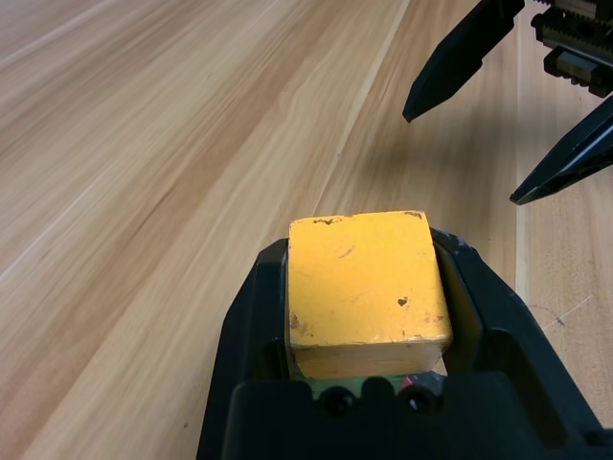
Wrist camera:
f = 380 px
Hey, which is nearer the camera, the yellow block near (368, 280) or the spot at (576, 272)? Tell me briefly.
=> Should be the yellow block near (368, 280).
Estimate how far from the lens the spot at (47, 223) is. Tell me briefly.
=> Roughly 24.9 centimeters from the viewpoint.
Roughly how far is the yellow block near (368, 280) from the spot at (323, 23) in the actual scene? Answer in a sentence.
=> I'd say 41.6 centimeters.
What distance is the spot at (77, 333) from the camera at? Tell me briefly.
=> 20.5 centimeters, roughly.
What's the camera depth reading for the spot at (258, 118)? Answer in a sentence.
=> I'd estimate 32.4 centimeters.
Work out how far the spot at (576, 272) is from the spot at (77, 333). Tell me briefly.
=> 30.2 centimeters or so.
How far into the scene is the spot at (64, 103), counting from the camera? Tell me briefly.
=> Estimated at 31.8 centimeters.
